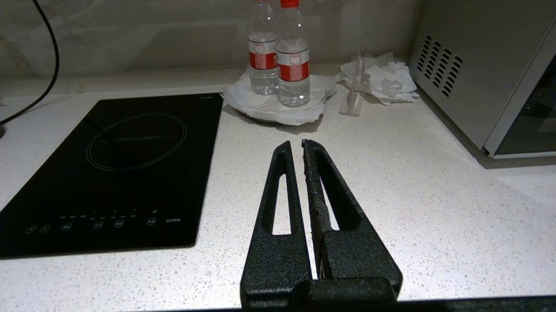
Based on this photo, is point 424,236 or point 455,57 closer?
point 424,236

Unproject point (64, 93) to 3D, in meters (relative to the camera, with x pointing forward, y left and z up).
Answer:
(0.731, 0.566, 0.169)

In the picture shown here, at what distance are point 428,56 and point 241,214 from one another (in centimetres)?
53.5

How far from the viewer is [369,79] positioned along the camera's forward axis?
639mm

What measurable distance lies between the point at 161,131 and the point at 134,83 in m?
0.247

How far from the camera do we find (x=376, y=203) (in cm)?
43.0

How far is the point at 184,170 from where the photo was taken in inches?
19.45

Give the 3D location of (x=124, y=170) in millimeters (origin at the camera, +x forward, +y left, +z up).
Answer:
(498, 275, -22)

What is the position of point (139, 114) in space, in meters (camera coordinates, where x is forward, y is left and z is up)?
(0.640, 0.321, 0.100)

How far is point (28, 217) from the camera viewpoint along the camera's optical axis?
425 millimetres

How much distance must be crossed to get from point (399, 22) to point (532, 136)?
402 mm

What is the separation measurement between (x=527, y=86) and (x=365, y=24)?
395 mm

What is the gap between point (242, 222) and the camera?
1.346ft

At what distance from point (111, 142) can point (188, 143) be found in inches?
6.25

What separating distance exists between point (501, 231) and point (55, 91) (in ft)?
3.289

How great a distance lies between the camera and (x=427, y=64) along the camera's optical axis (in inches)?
24.51

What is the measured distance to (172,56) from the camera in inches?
28.05

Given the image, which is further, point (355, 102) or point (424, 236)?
point (355, 102)

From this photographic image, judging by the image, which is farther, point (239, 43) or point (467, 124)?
point (239, 43)

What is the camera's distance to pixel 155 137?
1.873 ft

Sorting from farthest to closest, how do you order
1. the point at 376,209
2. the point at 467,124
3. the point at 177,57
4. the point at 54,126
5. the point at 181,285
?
the point at 177,57 > the point at 54,126 > the point at 467,124 > the point at 376,209 > the point at 181,285

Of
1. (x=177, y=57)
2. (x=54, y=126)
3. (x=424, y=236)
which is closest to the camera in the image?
(x=424, y=236)

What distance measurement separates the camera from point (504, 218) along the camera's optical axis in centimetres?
40.2
